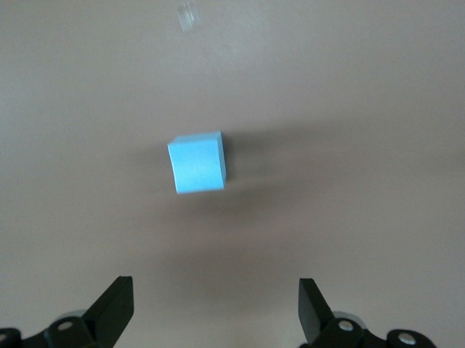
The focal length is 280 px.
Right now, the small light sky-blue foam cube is 186 mm from the gripper tips.
